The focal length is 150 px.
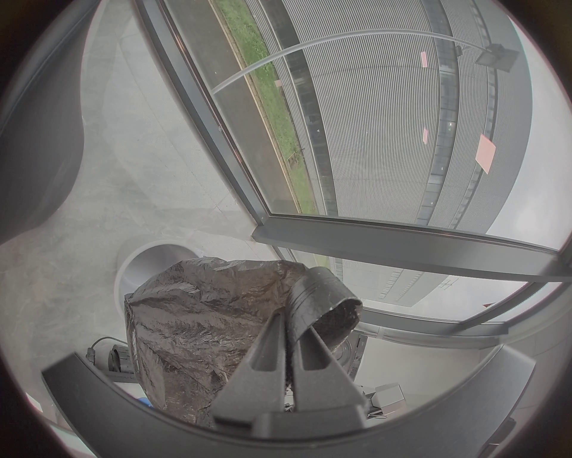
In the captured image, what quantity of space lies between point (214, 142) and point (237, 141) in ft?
0.336

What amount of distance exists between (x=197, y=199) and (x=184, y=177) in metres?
0.098

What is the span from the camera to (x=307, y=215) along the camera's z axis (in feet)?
2.536

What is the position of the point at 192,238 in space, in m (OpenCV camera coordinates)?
(-0.360, 0.037, 0.535)

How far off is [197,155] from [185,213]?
224mm

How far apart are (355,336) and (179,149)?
2.247 meters

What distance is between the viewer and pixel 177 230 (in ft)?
1.575

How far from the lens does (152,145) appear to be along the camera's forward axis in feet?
1.163

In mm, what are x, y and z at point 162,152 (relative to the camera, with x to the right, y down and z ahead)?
(-405, -250, 387)

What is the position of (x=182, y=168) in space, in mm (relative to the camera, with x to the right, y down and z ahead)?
(-367, -215, 461)

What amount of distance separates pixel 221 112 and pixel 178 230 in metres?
0.474

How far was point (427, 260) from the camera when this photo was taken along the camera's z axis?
461mm

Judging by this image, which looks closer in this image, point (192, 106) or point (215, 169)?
point (192, 106)

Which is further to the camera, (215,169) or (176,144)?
(215,169)

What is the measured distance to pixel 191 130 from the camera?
457mm

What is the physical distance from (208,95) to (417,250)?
3.276 ft

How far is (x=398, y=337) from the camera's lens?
1.447m

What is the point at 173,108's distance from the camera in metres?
0.374

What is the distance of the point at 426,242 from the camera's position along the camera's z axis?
0.495 metres

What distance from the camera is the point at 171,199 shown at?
44.7cm
